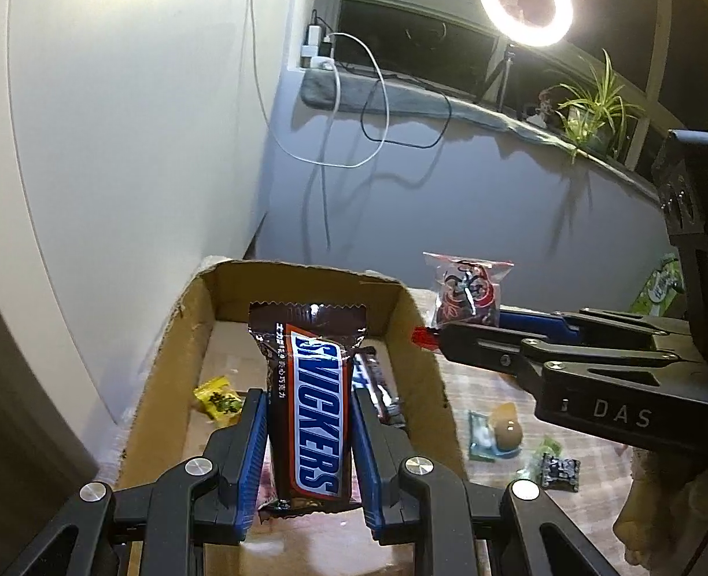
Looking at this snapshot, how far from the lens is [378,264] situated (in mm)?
851

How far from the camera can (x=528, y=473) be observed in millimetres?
232

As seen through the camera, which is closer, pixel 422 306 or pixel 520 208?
pixel 422 306

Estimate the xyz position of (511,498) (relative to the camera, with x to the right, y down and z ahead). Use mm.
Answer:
(37, 46, 64)

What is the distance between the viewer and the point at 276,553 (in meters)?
0.13

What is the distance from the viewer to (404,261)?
84.3cm

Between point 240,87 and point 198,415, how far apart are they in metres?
0.39

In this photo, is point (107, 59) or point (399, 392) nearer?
point (107, 59)

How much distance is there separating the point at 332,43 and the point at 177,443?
33.93 inches

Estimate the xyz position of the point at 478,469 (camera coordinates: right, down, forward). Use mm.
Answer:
(97, 133, 231)

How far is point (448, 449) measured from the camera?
18.4 centimetres

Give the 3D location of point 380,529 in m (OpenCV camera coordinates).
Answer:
(0.007, 0.051, 0.063)

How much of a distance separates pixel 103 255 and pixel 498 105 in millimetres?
864

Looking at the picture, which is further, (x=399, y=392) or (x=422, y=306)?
(x=422, y=306)

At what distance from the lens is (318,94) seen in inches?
24.07

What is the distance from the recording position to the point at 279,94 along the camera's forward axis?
61.2 cm

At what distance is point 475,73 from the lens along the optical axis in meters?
1.22

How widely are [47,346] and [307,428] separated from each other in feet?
0.44

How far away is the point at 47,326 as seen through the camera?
12.2 centimetres

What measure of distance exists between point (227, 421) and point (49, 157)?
19.1cm

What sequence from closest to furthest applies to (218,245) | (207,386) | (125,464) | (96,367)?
(125,464) → (96,367) → (207,386) → (218,245)

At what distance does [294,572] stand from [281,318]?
4.73 inches

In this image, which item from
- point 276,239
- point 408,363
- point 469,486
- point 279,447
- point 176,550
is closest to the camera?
point 176,550
